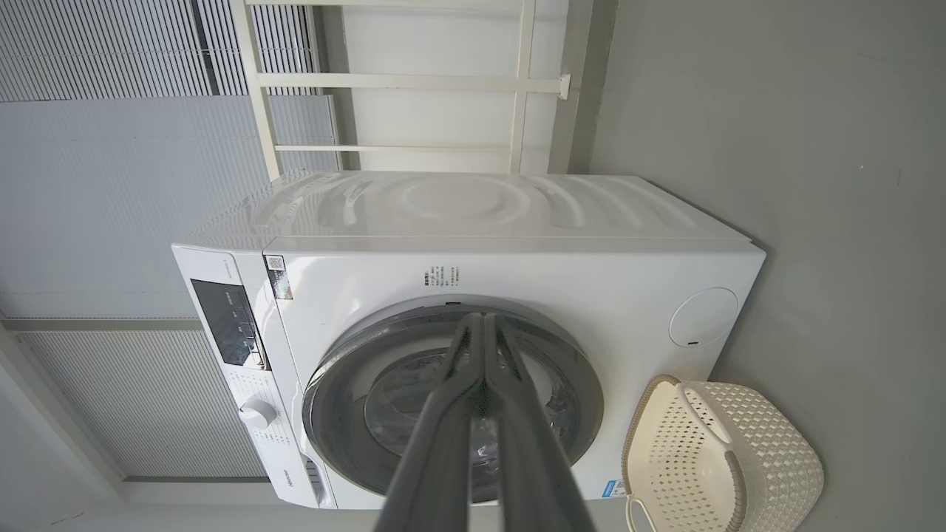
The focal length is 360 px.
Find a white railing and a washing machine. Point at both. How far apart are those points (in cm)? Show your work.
White railing: at (261, 80), depth ≈ 96.7 cm
Washing machine: at (340, 270), depth ≈ 43.8 cm
Gap across the image ≈ 65.8 cm
Depth gap = 96.7 - 43.8 = 52.9 cm
Straight-line distance = sqrt(gap across the image^2 + depth gap^2) = sqrt(65.8^2 + 52.9^2) = 84.4 cm
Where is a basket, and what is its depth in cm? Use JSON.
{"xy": [757, 492], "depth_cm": 36.5}
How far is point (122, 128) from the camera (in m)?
1.125
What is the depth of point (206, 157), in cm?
117.5
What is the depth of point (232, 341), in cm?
49.6
